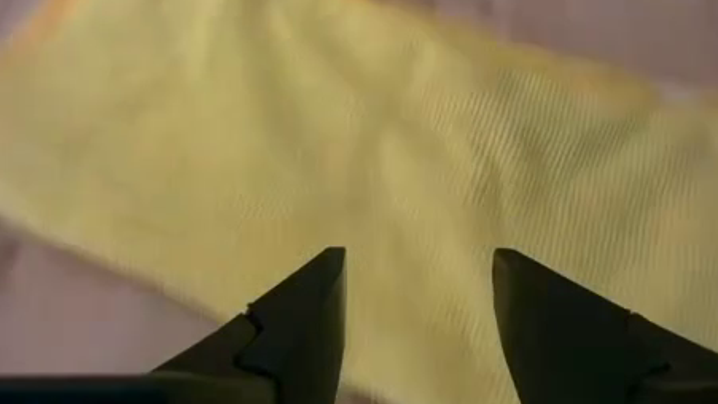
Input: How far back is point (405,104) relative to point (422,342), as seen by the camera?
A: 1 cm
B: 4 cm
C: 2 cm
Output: B
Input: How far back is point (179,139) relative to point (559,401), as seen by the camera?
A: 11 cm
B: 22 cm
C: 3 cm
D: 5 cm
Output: A
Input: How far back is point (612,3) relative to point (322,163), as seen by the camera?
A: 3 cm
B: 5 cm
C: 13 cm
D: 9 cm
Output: A
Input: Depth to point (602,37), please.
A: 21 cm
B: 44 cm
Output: A
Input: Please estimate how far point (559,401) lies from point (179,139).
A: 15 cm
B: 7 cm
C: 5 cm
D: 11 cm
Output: A
